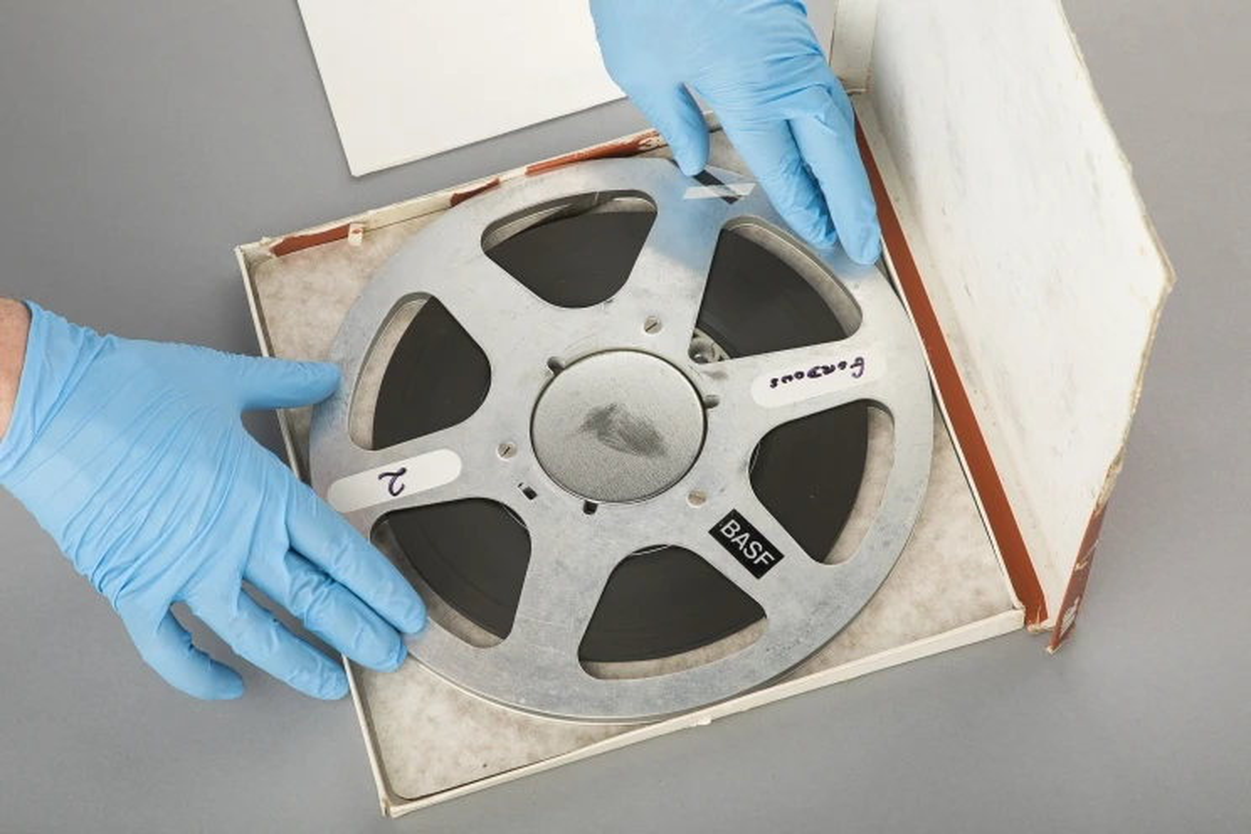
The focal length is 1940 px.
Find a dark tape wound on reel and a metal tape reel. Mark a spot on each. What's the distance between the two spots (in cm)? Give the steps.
Dark tape wound on reel: at (656, 575), depth ≈ 82.8 cm
Metal tape reel: at (644, 513), depth ≈ 83.4 cm
Gap in the image plane ≈ 2.7 cm
Depth gap = 83.4 - 82.8 = 0.6 cm
Straight-line distance = sqrt(gap in the image plane^2 + depth gap^2) = sqrt(2.7^2 + 0.6^2) = 2.8 cm
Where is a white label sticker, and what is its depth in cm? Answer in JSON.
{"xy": [818, 377], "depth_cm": 85.5}
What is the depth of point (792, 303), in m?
0.877
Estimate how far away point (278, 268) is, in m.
0.911
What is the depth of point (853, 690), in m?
0.824
